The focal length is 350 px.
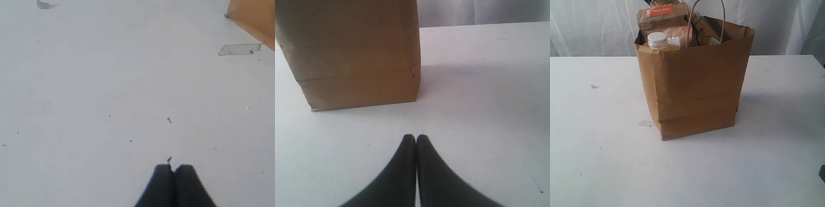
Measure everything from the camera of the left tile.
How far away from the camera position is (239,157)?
278mm

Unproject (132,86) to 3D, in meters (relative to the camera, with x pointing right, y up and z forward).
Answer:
(-0.005, 0.017, 0.356)

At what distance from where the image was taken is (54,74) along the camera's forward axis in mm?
381

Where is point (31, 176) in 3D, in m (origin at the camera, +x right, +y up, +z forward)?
(-0.080, -0.055, 0.282)

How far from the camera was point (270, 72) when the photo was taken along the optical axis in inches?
14.03

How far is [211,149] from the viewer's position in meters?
0.29

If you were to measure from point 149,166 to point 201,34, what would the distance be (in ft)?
0.66

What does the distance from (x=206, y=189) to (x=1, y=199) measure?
148 millimetres

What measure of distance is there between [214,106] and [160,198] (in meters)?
0.24

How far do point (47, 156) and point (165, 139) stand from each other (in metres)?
0.10

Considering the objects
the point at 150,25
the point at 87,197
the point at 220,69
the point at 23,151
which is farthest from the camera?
the point at 150,25

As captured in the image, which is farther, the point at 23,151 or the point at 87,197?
the point at 23,151

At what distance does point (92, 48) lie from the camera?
0.41 metres

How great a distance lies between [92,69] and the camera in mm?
382

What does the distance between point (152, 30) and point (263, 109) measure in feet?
0.59

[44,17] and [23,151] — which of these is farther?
[44,17]

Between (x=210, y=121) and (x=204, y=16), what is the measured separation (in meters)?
0.19

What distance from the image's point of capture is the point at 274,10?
1.178ft

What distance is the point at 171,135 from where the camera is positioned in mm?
302

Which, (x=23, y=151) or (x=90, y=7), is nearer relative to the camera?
(x=23, y=151)

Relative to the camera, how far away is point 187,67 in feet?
1.23

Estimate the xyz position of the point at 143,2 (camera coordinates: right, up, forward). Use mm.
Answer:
(9, 139, 490)

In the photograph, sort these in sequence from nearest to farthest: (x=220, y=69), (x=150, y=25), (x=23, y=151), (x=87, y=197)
1. (x=87, y=197)
2. (x=23, y=151)
3. (x=220, y=69)
4. (x=150, y=25)
